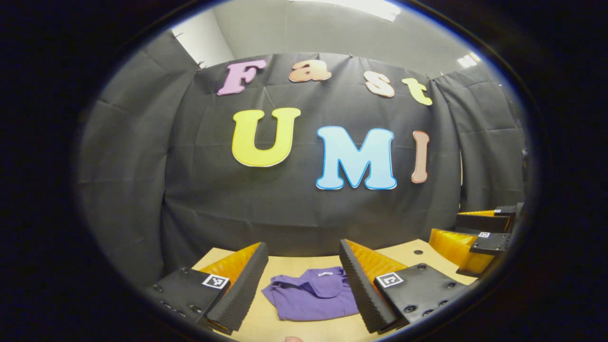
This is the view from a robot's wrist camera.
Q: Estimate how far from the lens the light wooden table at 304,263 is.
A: roughly 0.577 meters
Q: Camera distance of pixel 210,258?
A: roughly 0.486 meters
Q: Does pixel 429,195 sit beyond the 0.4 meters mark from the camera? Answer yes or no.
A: yes
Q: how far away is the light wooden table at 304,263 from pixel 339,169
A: roughly 0.518 meters
